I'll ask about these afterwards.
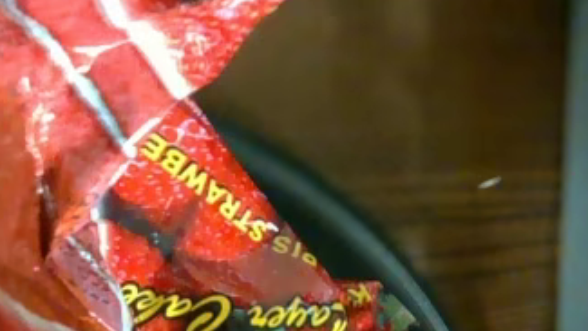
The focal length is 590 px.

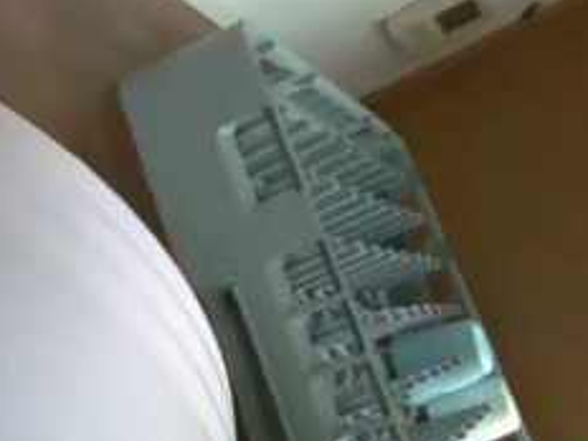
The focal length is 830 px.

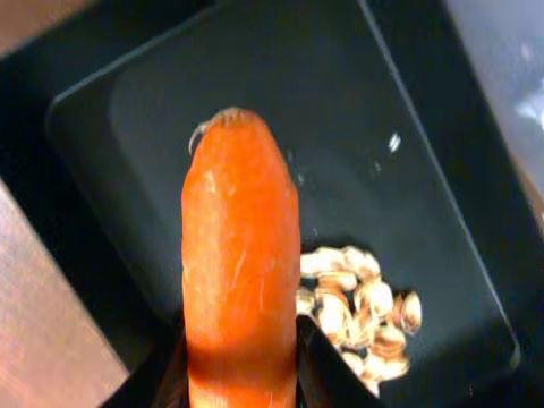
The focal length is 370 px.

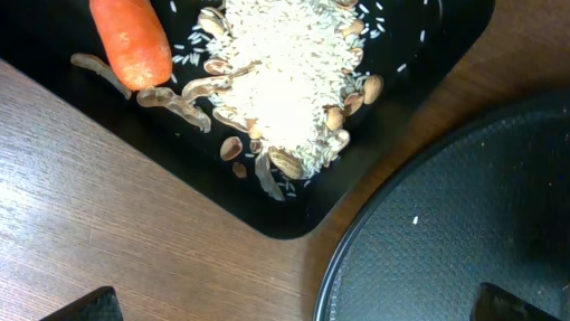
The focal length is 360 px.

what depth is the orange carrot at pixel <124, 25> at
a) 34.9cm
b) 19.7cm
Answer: b
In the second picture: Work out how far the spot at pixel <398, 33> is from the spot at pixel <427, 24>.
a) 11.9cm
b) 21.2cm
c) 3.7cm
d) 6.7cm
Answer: c
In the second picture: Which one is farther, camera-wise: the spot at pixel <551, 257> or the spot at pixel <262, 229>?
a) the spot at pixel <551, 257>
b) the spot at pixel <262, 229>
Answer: a
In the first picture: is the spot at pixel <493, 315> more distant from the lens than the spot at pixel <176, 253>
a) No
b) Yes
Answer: b
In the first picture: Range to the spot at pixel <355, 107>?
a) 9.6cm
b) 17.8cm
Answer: b
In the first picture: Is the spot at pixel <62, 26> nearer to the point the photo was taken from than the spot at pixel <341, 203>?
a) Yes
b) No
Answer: a
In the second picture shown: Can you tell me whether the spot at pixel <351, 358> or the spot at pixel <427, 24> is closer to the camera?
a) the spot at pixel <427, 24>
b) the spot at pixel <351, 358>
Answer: b
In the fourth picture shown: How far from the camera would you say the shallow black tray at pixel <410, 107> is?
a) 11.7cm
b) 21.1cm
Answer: b
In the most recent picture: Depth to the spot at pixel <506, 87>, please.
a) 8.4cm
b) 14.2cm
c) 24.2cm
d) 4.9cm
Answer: c
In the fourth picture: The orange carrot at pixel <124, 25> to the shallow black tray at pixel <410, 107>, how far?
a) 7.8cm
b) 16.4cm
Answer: b
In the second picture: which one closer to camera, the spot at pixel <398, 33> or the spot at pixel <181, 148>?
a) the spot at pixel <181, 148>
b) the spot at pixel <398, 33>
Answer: a
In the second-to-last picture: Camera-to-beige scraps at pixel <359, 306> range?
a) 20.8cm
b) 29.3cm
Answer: a
